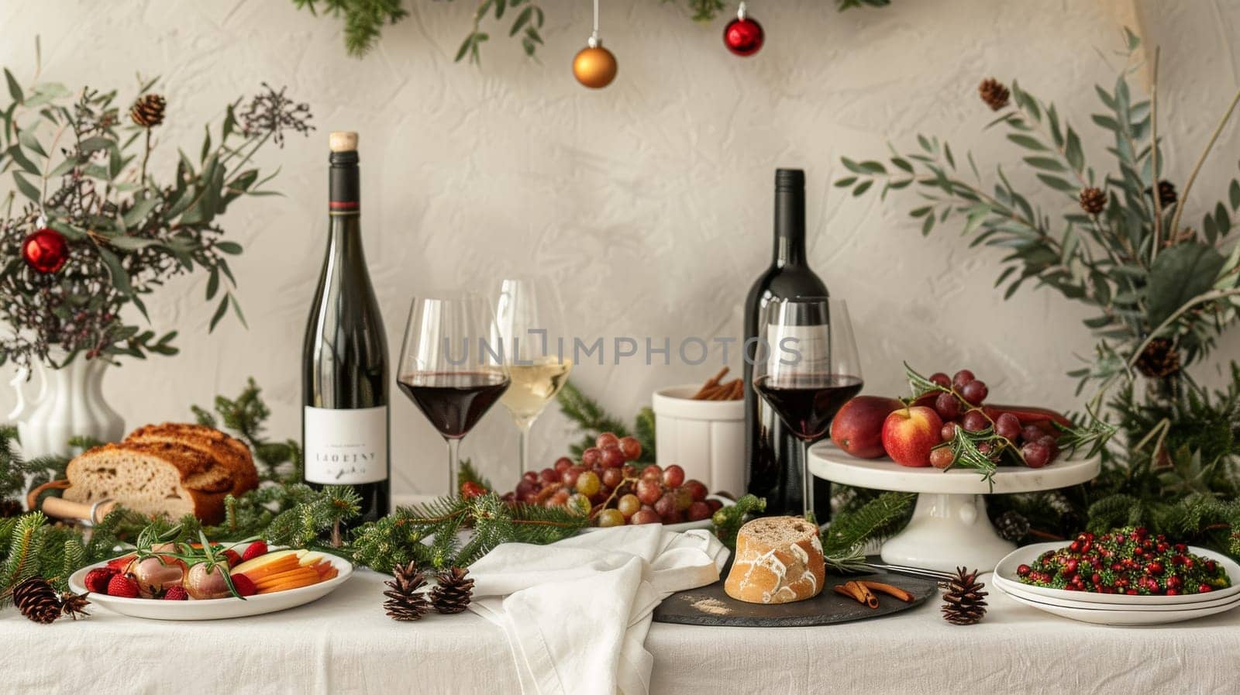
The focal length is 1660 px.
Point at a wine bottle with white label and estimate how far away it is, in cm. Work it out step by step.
Position in the image: (346, 356)
Endpoints: (339, 132), (357, 519)
Size in the image = sqrt((357 - 339)**2 + (519 - 132)**2) = 387 px
True size ~ 35.5 cm
Depth = focal length * true size / size in the image = 1660 * 35.5 / 387 = 152.3 cm
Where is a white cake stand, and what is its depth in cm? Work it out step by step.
Position in the image: (946, 504)
Endpoints: (810, 469), (1090, 479)
Size in the image = sqrt((1090 - 810)**2 + (479 - 469)**2) = 280 px
True size ~ 23.8 cm
Depth = focal length * true size / size in the image = 1660 * 23.8 / 280 = 141.1 cm
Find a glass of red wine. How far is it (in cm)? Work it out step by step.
Position in the image: (806, 369)
Endpoints: (806, 297), (809, 513)
Size in the image = sqrt((809 - 806)**2 + (513 - 297)**2) = 216 px
True size ~ 18.1 cm
Depth = focal length * true size / size in the image = 1660 * 18.1 / 216 = 139.1 cm
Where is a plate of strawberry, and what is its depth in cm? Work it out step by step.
Position in the image: (208, 579)
Endpoints: (70, 583), (353, 571)
Size in the image = sqrt((353 - 70)**2 + (583 - 571)**2) = 283 px
True size ~ 21.7 cm
Depth = focal length * true size / size in the image = 1660 * 21.7 / 283 = 127.3 cm
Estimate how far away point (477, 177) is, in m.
1.943
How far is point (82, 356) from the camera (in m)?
1.642
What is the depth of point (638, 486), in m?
1.502
